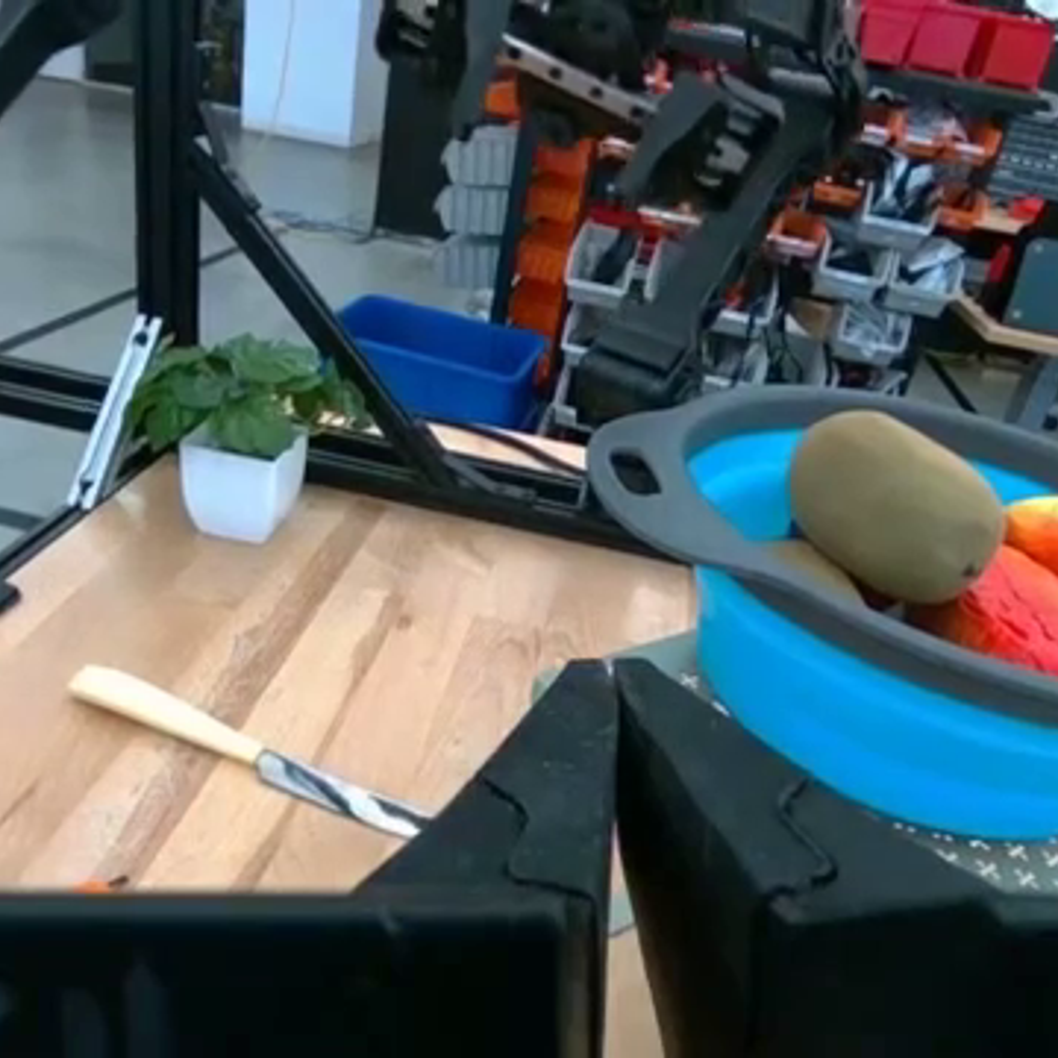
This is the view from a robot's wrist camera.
To sit at the horizontal centre of the frame, the fruit at pixel x=897, y=509 should move left.
Along the image's vertical axis, the fruit at pixel x=897, y=509 is displaced from the blue bowl at pixel x=988, y=750 in this direction: up.
The direction the blue bowl at pixel x=988, y=750 must move sideways to be horizontally centred in the image is left.
